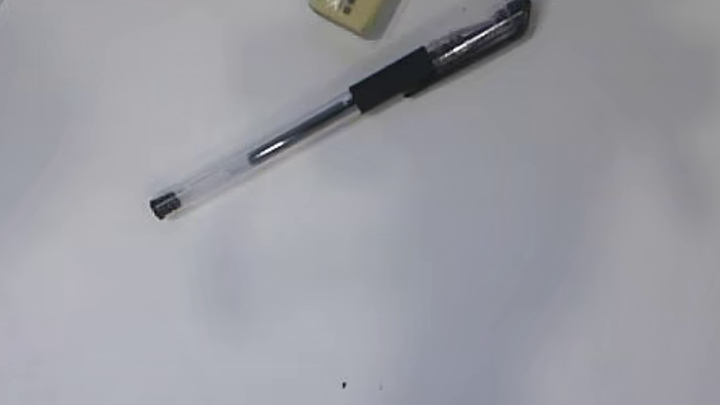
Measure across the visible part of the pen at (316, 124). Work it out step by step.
True size: about 14.8 cm
Edge pixels: (153, 211), (530, 11)
Apparent size = sqrt((530 - 153)^2 + (211 - 11)^2) = 427 px
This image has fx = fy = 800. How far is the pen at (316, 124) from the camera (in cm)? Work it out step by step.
Depth = focal length * true size / apparent size = 800 * 14.8 / 427 = 27.7 cm
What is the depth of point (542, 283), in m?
0.280
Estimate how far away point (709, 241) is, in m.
0.272
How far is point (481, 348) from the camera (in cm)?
28.3
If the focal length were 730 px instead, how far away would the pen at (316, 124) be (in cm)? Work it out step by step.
Depth = focal length * true size / apparent size = 730 * 14.8 / 427 = 25.3 cm
